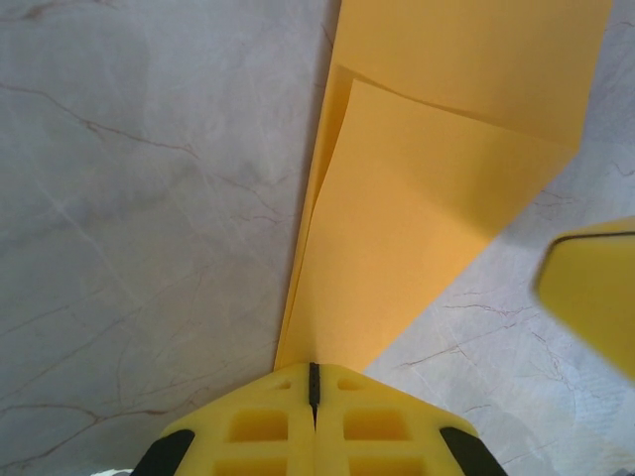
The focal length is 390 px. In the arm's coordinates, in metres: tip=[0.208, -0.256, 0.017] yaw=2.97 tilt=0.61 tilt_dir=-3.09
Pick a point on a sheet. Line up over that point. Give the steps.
Sheet: at (417, 198)
Spot straight below the gripper: (309, 381)
Offset right in the image ≈ 0.030 m
Offset up in the image ≈ 0.042 m
Image right, in the arm's axes = (cos(yaw), sin(yaw)) = (cos(2.97), sin(2.97)) = (-0.985, 0.171)
Image up, in the arm's axes = (-sin(yaw), cos(yaw)) = (-0.171, -0.985)
Move = offset right × image right + offset up × image up = 0.030 × (-0.985, 0.171) + 0.042 × (-0.171, -0.985) = (-0.037, -0.036) m
Goal = tip + move = (0.208, -0.256) + (-0.037, -0.036) = (0.171, -0.292) m
Distance to move = √((-0.037)² + (-0.036)²) = 0.052 m
Lined up already (within 0.02 m)? 0.052 ≥ 0.02, so no
